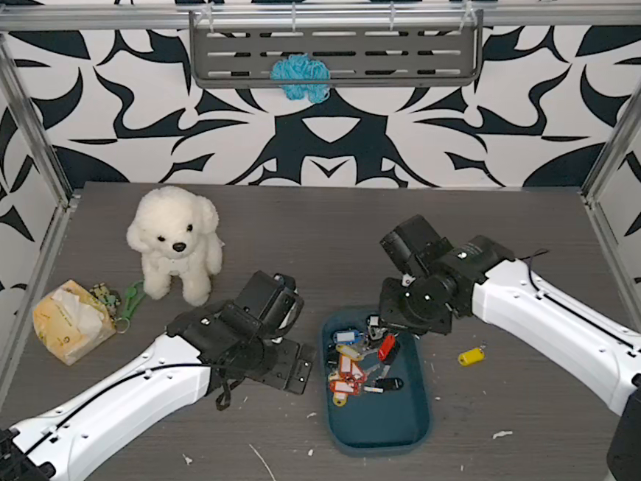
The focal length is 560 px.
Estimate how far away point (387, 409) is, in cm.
90.2
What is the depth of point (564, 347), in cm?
52.3
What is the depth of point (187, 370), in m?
0.542
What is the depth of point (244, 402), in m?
0.924
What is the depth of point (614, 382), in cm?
48.2
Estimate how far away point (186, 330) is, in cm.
58.2
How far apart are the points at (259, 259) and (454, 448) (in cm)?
49.7
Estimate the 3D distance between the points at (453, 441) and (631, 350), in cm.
45.9
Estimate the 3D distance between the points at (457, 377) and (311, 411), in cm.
26.2
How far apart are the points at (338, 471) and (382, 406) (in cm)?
12.7
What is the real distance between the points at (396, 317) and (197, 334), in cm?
30.0
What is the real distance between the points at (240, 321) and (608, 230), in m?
0.954
